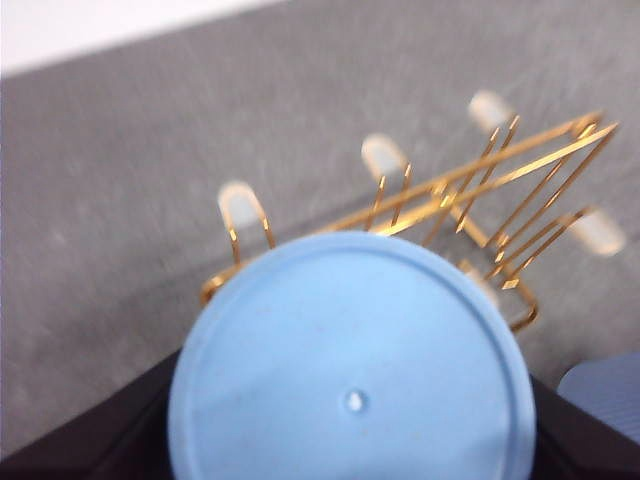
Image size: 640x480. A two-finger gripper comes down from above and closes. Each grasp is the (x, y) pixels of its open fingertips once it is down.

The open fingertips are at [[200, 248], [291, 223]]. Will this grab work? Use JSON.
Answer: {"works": true}

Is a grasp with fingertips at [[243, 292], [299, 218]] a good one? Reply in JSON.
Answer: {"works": false, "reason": "slips"}

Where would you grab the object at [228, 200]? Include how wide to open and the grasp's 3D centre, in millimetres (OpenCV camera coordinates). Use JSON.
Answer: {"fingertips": [[209, 239], [281, 225]], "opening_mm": 41, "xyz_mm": [-49, -4, 256]}

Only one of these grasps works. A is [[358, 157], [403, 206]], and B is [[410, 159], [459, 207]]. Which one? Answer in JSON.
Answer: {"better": "A", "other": "misses"}

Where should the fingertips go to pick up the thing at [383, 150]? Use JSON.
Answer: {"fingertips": [[342, 175], [411, 191]]}

